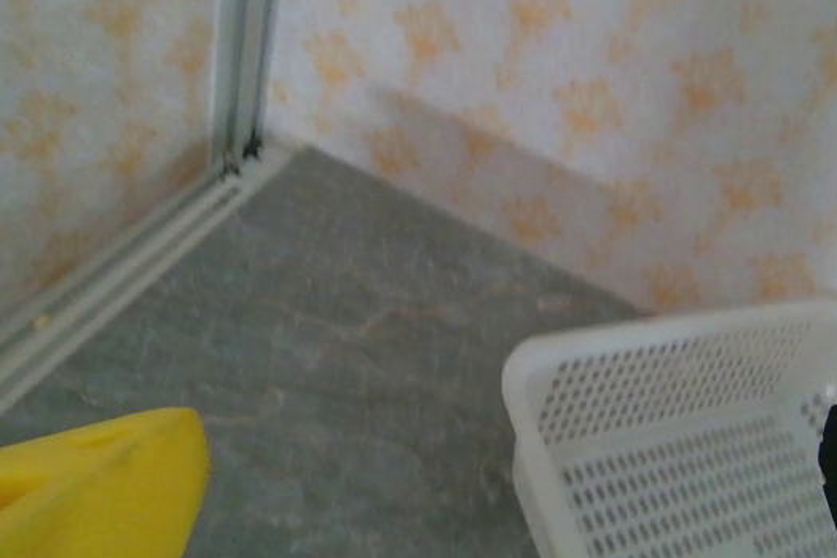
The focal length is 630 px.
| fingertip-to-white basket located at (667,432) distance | 43.6 centimetres |
